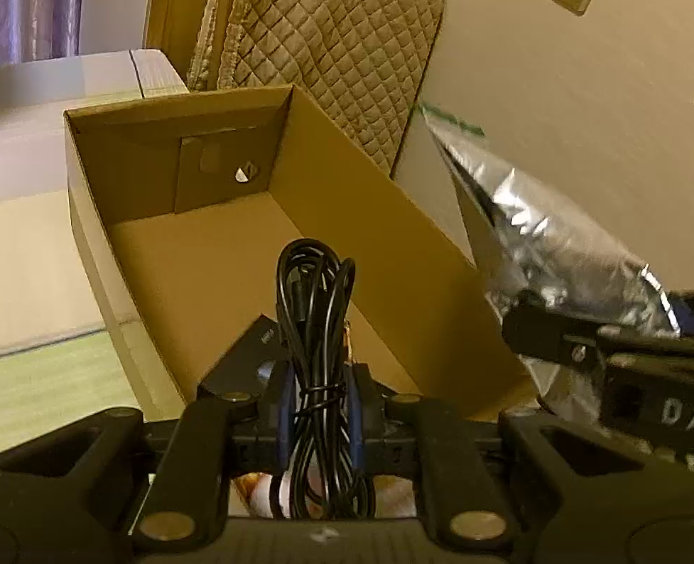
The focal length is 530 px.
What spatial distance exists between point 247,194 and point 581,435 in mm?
481

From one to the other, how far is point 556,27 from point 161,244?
0.63 m

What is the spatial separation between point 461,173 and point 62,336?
0.33 m

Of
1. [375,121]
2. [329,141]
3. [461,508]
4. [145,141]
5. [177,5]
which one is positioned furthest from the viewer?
[375,121]

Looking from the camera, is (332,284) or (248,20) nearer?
(332,284)

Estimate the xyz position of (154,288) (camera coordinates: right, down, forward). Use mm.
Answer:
(-160, 6, 424)

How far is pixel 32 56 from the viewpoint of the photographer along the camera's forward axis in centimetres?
123.4

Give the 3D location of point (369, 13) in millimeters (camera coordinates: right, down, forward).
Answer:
(38, -425, 766)

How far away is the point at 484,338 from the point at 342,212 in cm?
17.0

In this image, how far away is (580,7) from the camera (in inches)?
25.14

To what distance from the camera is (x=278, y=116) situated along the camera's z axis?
0.47m

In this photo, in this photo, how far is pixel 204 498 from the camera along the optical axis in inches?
2.65

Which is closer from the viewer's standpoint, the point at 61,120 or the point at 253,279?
the point at 253,279

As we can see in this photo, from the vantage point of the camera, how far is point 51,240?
0.42 metres

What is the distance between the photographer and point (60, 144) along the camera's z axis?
50.1cm

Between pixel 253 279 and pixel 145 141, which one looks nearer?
pixel 145 141

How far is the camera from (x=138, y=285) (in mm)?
419

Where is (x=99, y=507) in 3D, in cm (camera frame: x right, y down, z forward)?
(-3.6, 3.4, 6.7)

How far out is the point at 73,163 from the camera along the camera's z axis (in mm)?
330

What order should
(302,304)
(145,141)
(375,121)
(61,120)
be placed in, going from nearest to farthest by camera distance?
(302,304) < (145,141) < (61,120) < (375,121)

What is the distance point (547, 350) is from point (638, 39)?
0.63 meters

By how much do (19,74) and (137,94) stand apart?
173mm

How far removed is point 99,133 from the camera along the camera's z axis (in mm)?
371
